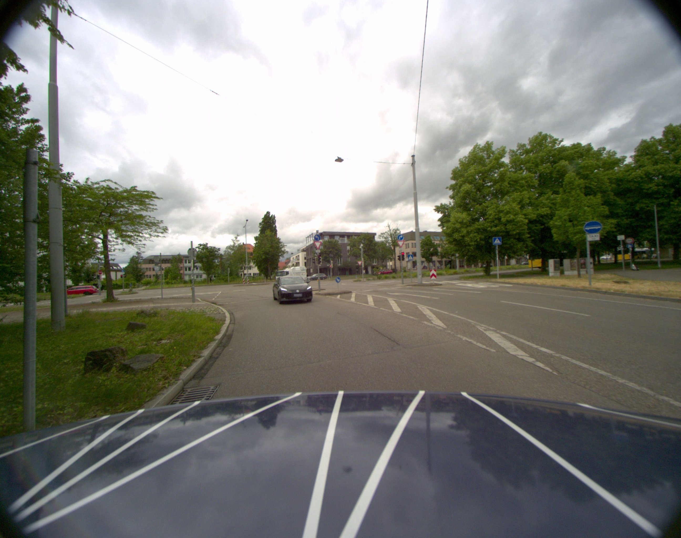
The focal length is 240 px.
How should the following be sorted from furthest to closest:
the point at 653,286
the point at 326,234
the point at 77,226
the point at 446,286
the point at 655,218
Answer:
the point at 326,234 → the point at 655,218 → the point at 446,286 → the point at 653,286 → the point at 77,226

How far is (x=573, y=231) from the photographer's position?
661 inches

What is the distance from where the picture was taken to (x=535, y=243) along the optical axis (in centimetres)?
2466

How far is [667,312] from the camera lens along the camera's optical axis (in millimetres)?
6862

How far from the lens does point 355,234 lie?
7818 centimetres

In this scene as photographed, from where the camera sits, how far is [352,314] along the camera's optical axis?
28.4 ft

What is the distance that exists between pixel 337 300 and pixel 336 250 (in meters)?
47.4

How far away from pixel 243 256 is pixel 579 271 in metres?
50.8

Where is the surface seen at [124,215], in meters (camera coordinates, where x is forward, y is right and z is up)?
(17.86, -16.20, 4.20)

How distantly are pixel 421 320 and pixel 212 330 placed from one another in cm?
635

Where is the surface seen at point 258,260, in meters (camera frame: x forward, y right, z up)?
(55.01, -19.12, 2.55)

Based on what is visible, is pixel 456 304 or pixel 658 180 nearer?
pixel 456 304

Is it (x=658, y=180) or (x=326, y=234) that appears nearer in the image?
(x=658, y=180)

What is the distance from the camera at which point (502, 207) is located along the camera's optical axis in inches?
870

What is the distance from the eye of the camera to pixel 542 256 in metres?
27.6

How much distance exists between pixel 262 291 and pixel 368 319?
22518mm

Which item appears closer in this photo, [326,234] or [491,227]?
[491,227]

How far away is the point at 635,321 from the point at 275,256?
53.6m

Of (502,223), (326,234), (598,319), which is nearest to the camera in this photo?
(598,319)

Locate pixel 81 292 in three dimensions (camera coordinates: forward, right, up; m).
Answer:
(36.62, -39.95, -3.23)

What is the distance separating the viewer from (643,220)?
82.5ft

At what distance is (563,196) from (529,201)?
221 inches

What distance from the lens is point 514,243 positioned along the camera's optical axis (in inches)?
881
